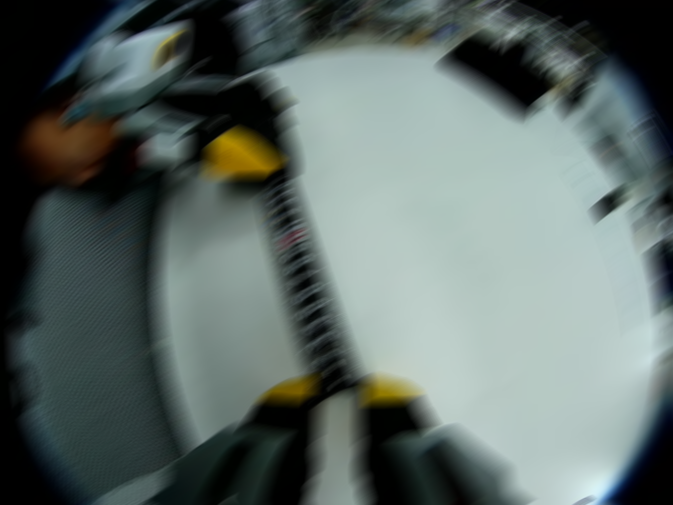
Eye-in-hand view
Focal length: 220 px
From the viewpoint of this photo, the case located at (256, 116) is one hundred thirty-six millimetres away.
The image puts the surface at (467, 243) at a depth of one hundred fifty millimetres.
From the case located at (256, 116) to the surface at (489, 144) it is two hundred fifty-one millimetres.
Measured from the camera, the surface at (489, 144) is one hundred ninety millimetres away.
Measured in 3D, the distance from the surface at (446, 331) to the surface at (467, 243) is seventy millimetres.
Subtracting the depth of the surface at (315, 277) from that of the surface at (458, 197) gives thirty-nine millimetres.
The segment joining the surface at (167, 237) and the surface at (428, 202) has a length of two hundred forty-one millimetres.
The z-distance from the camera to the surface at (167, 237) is one hundred seventy millimetres.
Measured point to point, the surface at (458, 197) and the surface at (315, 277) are one hundred thirty-seven millimetres apart.
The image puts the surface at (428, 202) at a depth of one hundred sixty-three millimetres.
